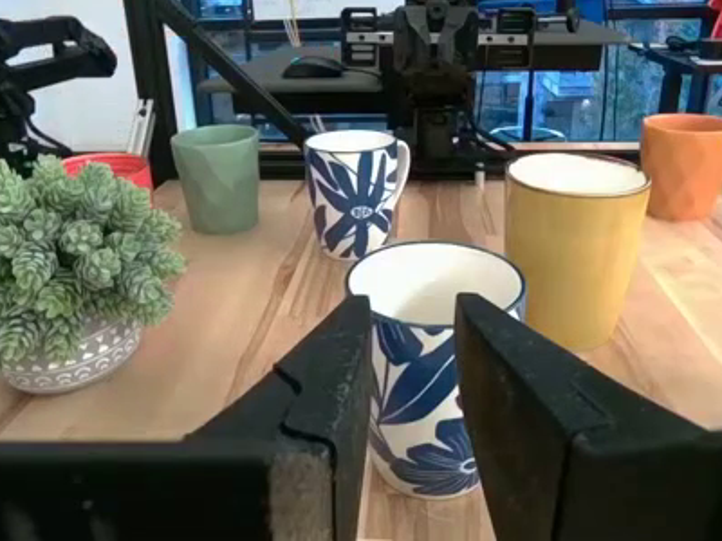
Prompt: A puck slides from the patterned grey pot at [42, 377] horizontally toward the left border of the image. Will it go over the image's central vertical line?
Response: no

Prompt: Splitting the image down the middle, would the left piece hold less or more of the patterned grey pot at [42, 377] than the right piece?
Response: more

